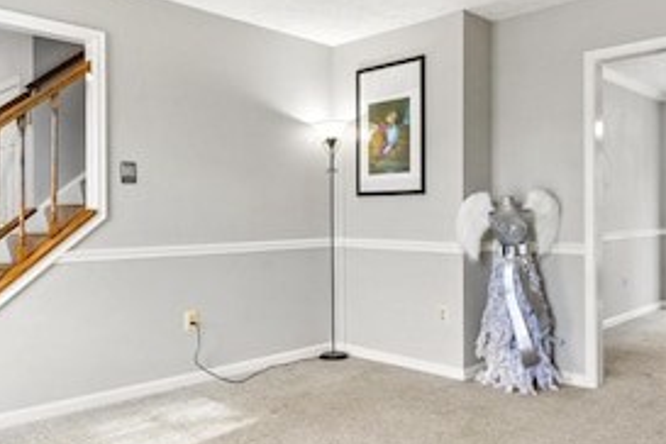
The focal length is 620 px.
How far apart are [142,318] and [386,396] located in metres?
1.53

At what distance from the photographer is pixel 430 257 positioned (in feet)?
13.8

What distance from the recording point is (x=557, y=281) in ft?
12.7

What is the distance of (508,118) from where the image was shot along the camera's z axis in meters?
4.12

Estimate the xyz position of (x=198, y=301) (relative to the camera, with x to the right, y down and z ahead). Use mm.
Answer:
(-838, 508, 4051)

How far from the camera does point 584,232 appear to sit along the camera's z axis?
373 centimetres

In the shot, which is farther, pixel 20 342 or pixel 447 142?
pixel 447 142

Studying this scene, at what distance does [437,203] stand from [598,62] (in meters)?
1.36

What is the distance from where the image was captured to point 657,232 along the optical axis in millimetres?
6820

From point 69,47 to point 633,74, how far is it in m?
4.99

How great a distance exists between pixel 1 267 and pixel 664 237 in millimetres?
6531

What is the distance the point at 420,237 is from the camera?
168 inches

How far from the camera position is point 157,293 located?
3863mm

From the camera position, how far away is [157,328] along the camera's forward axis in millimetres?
3857

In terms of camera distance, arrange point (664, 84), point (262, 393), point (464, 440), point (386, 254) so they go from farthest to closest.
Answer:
point (664, 84), point (386, 254), point (262, 393), point (464, 440)

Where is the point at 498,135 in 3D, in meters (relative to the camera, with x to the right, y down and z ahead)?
(1.16, -0.60, 4.17)

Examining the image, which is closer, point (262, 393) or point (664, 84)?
point (262, 393)

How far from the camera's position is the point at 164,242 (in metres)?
3.90

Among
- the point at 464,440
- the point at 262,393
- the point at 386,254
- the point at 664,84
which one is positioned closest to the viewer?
the point at 464,440

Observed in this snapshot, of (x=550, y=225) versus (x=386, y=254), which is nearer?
(x=550, y=225)

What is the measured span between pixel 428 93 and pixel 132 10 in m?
1.93

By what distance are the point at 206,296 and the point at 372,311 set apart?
4.06 ft

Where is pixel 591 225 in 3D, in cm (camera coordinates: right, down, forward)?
(162, 2, 370)
